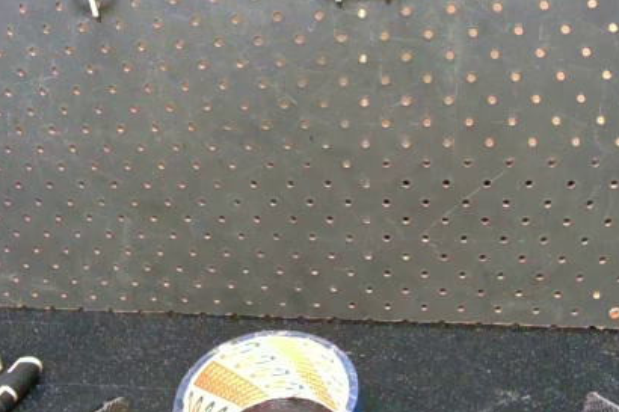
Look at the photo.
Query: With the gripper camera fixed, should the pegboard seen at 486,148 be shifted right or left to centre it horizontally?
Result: left
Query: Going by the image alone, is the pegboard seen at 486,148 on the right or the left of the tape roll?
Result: right
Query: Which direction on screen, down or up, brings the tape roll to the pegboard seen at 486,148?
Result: up
